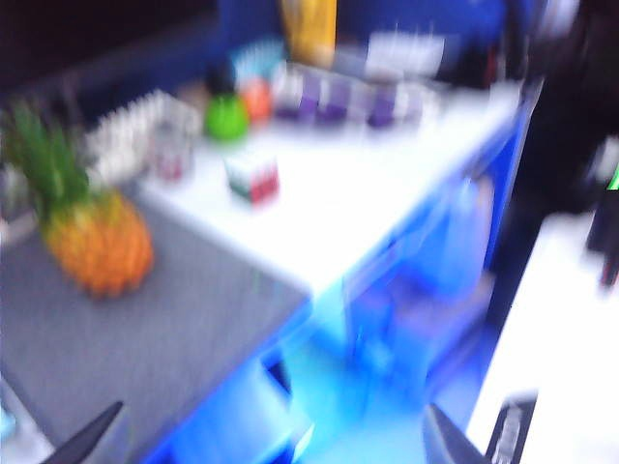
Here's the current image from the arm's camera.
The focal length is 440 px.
Question: depth of the cube near column 253, row 179
Measure in millimeters. Reply in plain English.
Answer: That's 633 millimeters.

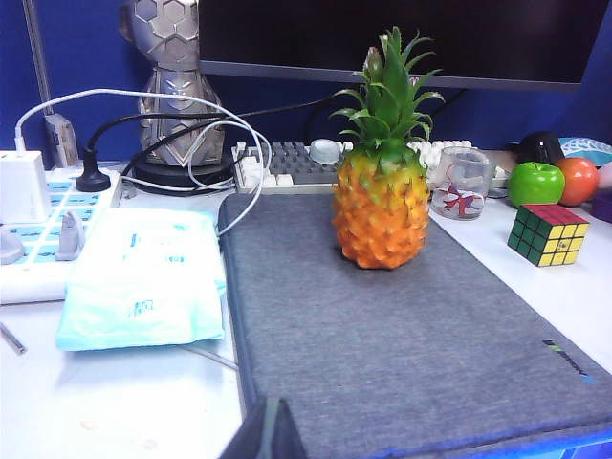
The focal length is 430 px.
Question: depth of the power strip near column 31, row 285
Measure in millimeters. Reply in plain English.
Answer: That's 378 millimeters.

